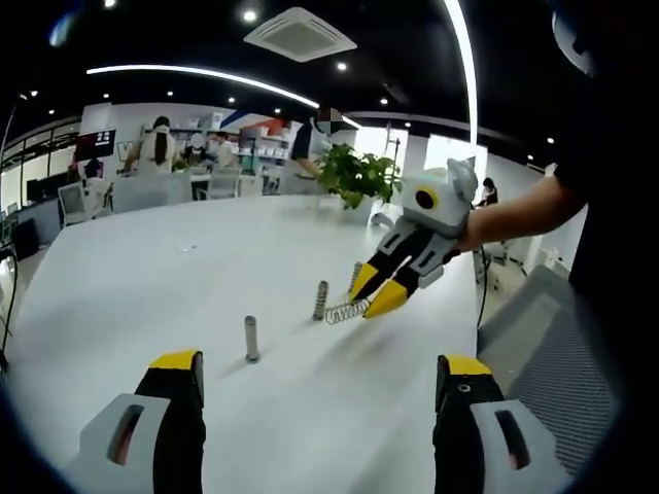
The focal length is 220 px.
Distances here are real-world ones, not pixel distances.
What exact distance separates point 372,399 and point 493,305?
9.625 ft

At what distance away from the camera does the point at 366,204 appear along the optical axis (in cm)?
88.8

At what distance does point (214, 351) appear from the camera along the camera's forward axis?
0.20 metres

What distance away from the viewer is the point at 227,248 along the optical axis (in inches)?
18.64

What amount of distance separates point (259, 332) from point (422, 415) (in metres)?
0.21

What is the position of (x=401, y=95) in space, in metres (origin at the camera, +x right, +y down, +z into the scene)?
(1.534, -3.280, 3.380)

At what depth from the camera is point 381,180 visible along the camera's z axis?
850mm

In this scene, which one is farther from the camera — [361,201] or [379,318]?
[361,201]

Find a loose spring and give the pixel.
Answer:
(345, 312)

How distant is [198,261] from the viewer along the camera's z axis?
0.39m

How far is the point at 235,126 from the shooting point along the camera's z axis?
4.04m

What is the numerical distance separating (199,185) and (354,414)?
10.470ft

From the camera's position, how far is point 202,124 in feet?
11.43

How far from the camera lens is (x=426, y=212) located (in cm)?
21.9

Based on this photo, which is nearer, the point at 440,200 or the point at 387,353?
the point at 440,200

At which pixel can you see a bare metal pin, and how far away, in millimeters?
(252, 338), 197 millimeters

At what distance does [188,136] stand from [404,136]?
16.340ft

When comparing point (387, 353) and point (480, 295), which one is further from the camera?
point (480, 295)

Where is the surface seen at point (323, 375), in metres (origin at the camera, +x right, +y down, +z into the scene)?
(-0.003, 0.127, 0.205)
